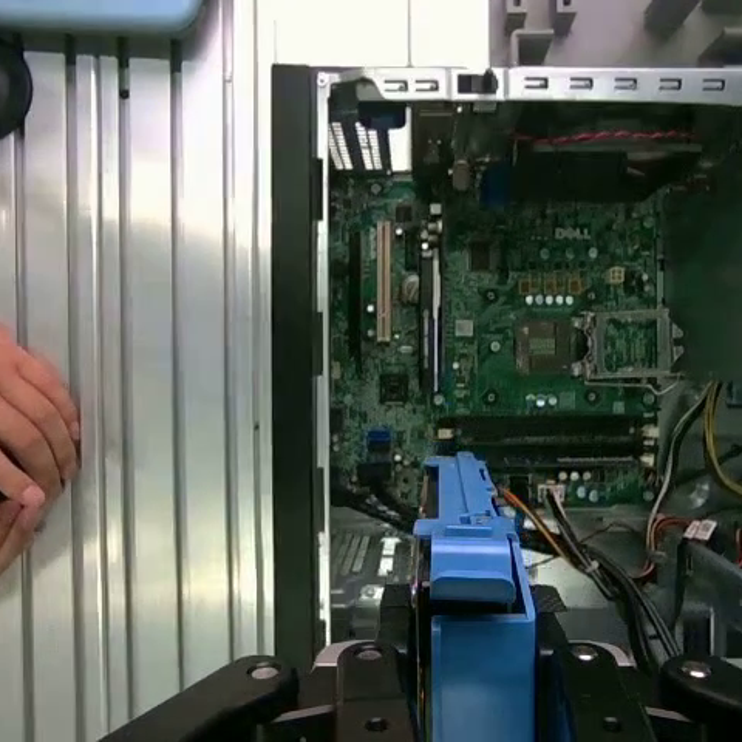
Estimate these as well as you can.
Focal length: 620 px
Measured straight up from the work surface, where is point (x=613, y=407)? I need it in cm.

1.5 cm

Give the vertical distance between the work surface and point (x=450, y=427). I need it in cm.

2.9 cm

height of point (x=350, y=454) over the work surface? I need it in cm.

2.0 cm

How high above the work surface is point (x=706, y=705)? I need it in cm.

36.5 cm

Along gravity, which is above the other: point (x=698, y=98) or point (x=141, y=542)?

point (x=698, y=98)

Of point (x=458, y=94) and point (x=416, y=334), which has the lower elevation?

point (x=416, y=334)

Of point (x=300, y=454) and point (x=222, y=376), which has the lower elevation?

point (x=222, y=376)

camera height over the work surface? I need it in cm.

46.9 cm

